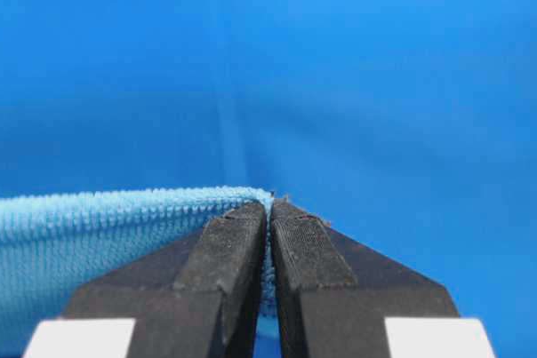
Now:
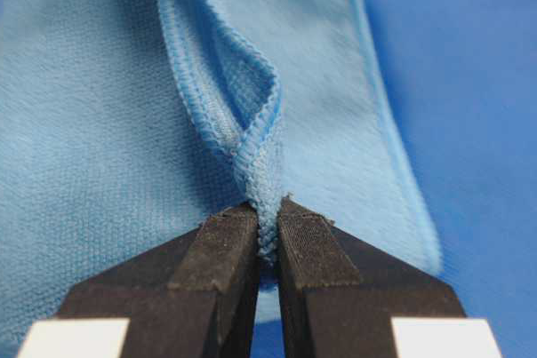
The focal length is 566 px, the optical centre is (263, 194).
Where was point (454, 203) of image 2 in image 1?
out of view
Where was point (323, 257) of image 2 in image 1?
on the gripper
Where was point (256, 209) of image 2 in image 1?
moved
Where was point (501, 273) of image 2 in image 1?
out of view
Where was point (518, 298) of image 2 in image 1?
out of view
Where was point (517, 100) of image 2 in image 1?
out of view
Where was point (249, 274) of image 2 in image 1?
on the gripper
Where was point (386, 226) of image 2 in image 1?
out of view
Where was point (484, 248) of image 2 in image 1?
out of view
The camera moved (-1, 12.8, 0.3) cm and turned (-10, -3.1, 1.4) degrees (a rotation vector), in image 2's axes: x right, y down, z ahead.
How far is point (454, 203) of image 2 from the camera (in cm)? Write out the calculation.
Same point in image 1: out of view, so can't triangulate
Estimated depth ≈ 18.9 cm
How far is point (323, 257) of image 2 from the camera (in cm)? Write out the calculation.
Same point in image 1: it moves with the camera, so can't triangulate
Estimated depth ≈ 11.1 cm
